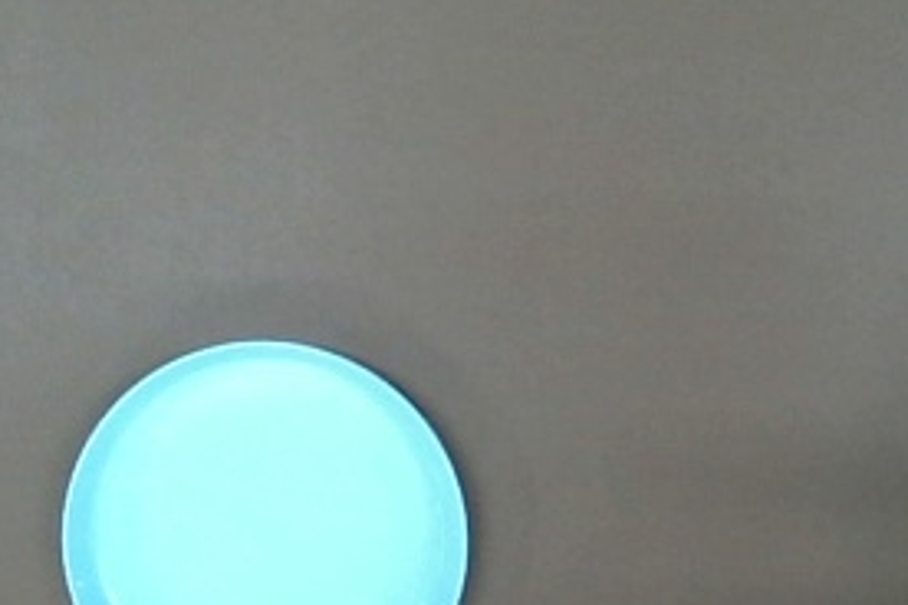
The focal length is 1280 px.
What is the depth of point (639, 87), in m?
0.589
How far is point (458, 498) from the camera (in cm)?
58.7
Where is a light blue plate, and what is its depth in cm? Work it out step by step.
Pixel: (264, 514)
Opposite edges: (64, 540), (465, 540)
Span in the image = 465 - 64 = 401 px
Physical span ≈ 18.5 cm
Distance from the camera = focal length × physical span / span in the image = 1280 × 18.5 / 401 = 59.1 cm
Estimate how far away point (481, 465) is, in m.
0.604
